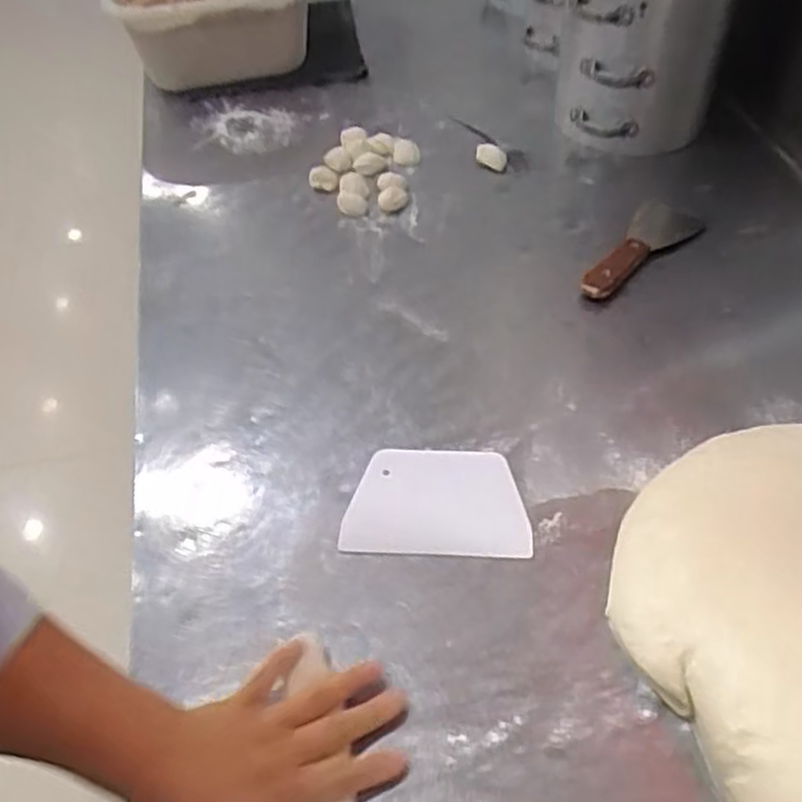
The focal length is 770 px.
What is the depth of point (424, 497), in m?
0.625
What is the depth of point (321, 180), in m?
0.927
